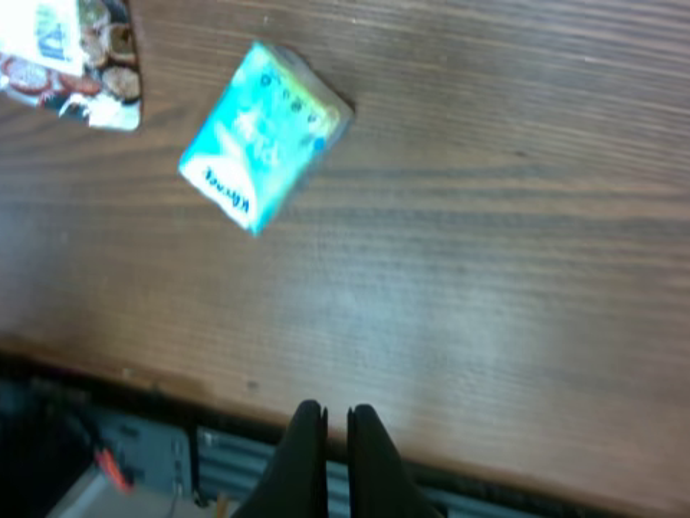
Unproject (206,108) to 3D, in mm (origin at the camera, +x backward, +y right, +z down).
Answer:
(-239, -71, -77)

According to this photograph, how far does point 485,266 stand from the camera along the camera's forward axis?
0.784 ft

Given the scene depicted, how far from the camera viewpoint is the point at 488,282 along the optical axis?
0.795 feet

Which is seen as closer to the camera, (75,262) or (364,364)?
(364,364)

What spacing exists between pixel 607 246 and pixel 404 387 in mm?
137

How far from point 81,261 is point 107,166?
0.238 feet

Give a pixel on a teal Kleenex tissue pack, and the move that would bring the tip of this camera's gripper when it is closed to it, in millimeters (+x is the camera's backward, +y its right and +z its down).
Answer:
(266, 137), offset (-112, -36, -88)

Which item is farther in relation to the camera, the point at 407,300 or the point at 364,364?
the point at 364,364

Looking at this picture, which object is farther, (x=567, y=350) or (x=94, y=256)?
(x=94, y=256)

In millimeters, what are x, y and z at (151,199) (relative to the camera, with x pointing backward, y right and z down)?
(-269, -111, -34)

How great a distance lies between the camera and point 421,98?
0.213 m

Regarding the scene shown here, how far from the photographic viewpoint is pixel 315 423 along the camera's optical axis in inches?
3.17

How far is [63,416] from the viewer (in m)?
0.324

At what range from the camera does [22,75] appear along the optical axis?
22.4cm

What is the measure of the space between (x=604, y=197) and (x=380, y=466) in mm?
194

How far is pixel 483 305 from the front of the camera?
0.815ft

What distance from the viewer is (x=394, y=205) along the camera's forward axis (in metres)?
0.237

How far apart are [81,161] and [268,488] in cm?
26.6
